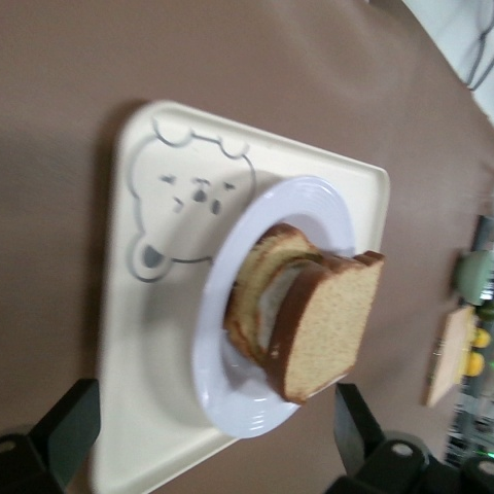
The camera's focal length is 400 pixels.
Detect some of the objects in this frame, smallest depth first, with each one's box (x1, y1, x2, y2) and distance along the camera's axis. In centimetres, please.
white tray: [92, 102, 389, 494], 26.3 cm
bread slice: [263, 251, 385, 404], 29.0 cm
white plate: [192, 177, 355, 438], 31.0 cm
bread slice: [223, 223, 321, 364], 31.3 cm
green bowl: [454, 250, 494, 306], 89.0 cm
wooden cutting board: [425, 306, 474, 407], 100.1 cm
yellow lemon: [465, 352, 485, 377], 118.5 cm
yellow lemon: [472, 328, 491, 349], 118.5 cm

